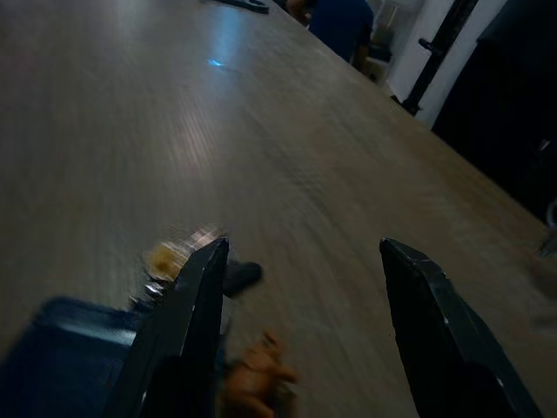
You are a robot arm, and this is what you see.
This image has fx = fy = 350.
### How far away does the point at [502, 355] sit from the point where this was shot? Round it.
6 cm.

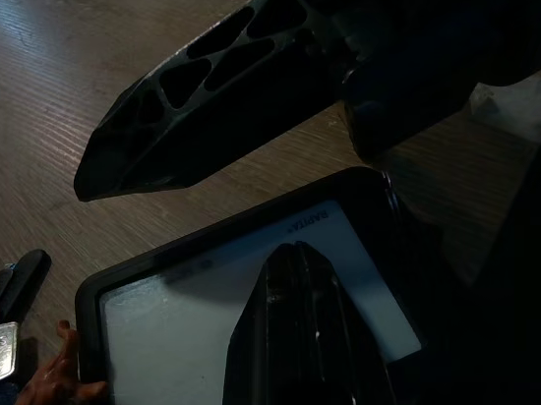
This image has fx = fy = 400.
### How far away does the tablet located at [179, 352] sit from the point where this was shot? Round it.
11 cm.

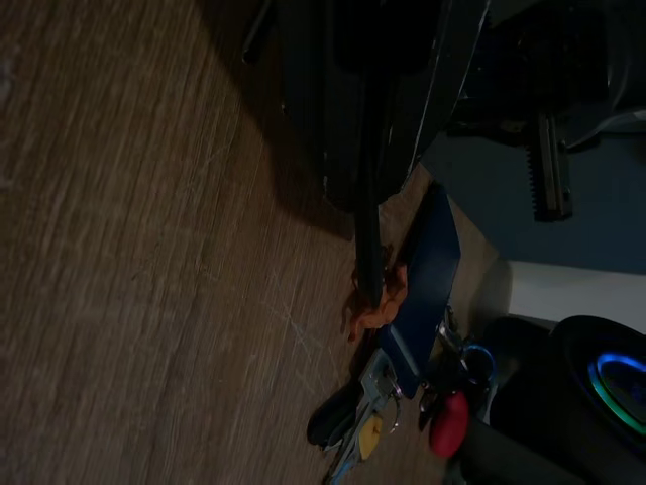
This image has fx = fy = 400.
### How far away does the red tag located at [449, 422] sit from the point where this was shot? Round it.
27 cm.

